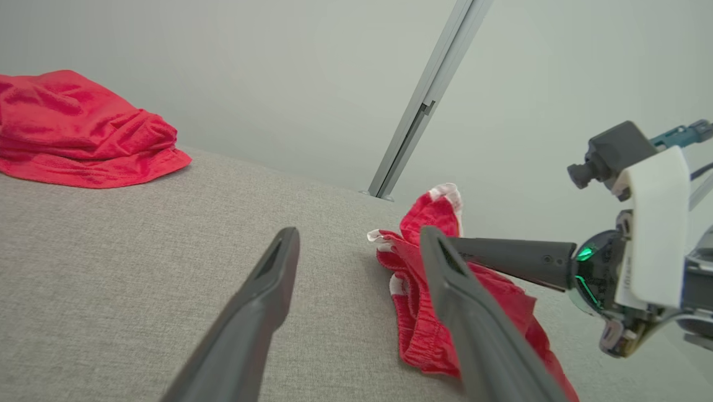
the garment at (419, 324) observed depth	215 mm
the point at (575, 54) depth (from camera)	663 mm
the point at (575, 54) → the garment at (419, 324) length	759 mm
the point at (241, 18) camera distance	546 mm
